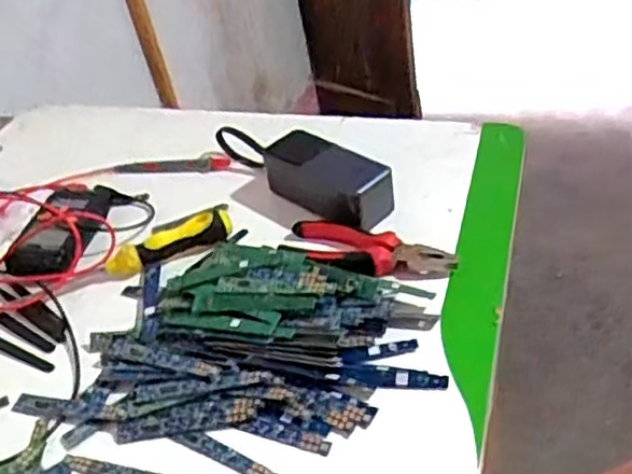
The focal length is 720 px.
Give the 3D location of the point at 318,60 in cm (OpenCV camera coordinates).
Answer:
(0.9, -53.3, 218.4)

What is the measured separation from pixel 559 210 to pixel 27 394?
1.38 metres

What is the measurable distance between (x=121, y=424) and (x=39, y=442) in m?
0.06

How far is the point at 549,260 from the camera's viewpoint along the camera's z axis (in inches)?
60.32

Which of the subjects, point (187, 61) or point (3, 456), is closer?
point (3, 456)

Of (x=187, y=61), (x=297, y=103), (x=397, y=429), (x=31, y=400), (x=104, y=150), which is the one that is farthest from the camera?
(x=297, y=103)

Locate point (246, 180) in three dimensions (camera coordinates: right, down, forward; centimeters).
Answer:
(-7.1, -5.8, 74.7)

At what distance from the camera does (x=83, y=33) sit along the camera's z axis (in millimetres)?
1153

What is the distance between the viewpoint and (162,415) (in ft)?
1.71

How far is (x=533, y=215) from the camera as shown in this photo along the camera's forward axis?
166.9 centimetres

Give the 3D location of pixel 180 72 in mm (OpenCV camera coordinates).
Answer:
(-279, -340, 1517)

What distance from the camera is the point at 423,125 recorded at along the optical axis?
77.0 centimetres

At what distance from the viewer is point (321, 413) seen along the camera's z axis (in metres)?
0.50

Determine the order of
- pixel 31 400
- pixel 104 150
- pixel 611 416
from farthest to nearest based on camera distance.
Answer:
pixel 611 416
pixel 104 150
pixel 31 400

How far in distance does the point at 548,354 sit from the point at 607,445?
0.627ft

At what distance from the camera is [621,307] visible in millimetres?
1381

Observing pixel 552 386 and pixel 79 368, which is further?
pixel 552 386

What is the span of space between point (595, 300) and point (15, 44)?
44.26 inches

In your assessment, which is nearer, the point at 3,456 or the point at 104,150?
the point at 3,456

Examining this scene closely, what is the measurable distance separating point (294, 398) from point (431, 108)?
2.52 m

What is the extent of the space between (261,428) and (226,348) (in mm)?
70

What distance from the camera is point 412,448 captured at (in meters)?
0.48

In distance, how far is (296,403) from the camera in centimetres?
51.0
